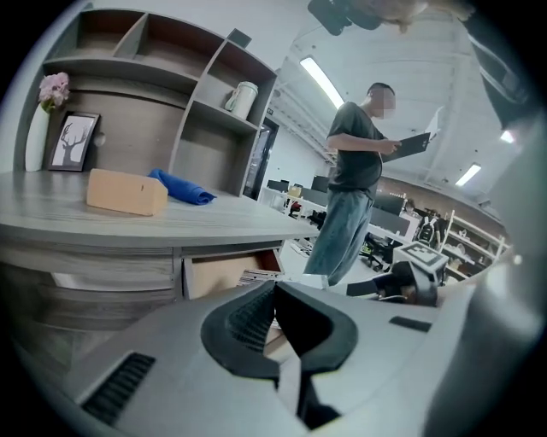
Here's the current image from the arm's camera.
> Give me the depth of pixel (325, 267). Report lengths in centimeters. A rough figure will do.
79
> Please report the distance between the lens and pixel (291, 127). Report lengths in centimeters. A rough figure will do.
322
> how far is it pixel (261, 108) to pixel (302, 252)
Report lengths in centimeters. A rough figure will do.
185
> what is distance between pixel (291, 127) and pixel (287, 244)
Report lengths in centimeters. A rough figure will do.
325
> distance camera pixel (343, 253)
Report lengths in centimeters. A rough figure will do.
76
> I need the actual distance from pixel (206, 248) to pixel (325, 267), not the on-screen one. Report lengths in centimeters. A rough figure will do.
81
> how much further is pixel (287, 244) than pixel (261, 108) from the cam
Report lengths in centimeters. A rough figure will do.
167
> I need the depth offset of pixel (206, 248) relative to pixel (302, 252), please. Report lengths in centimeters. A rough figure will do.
-174
